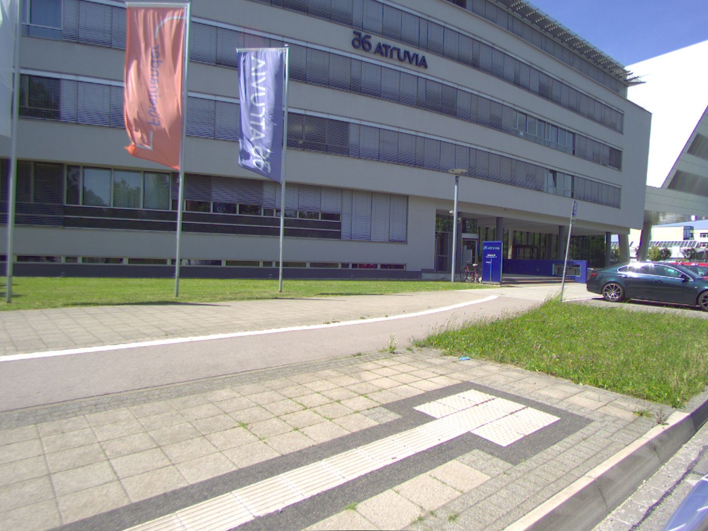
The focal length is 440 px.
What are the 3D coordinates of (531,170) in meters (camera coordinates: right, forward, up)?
(12.59, 30.82, 6.48)

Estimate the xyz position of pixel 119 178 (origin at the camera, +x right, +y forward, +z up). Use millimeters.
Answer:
(-10578, 20024, 3761)

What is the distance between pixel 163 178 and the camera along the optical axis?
2054 cm

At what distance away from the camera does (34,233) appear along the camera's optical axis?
1882 centimetres

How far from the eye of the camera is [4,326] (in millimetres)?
6525

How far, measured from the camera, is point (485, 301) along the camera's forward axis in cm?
1270

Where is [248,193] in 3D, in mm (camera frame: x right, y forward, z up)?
(-5159, 21496, 3399)

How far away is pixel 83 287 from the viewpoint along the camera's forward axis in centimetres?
1240

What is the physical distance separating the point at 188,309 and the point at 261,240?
43.8 feet

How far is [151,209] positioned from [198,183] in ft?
7.76

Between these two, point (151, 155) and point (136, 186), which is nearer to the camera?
point (151, 155)

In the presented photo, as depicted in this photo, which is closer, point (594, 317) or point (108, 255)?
point (594, 317)

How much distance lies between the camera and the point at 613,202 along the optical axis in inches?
1502

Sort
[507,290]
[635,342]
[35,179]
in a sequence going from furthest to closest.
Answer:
[35,179] > [507,290] > [635,342]

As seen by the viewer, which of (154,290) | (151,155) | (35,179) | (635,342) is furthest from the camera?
(35,179)

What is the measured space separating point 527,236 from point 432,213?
47020 millimetres

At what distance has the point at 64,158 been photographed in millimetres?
18430

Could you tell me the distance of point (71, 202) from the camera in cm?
1932

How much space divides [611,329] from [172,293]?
403 inches

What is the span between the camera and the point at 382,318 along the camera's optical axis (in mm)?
8720

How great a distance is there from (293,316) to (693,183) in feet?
197

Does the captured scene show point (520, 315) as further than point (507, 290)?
No

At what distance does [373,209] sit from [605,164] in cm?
2456
